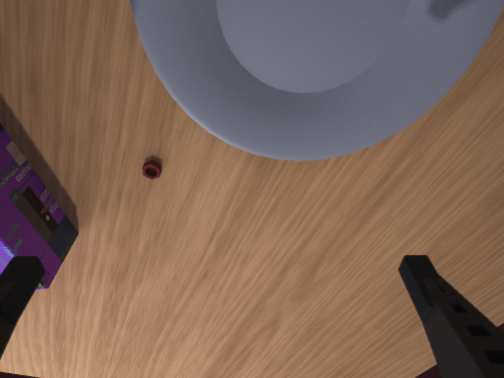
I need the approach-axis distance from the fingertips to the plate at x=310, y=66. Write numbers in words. Four inches.
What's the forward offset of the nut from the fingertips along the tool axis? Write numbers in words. Four inches.
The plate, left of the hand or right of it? Right.
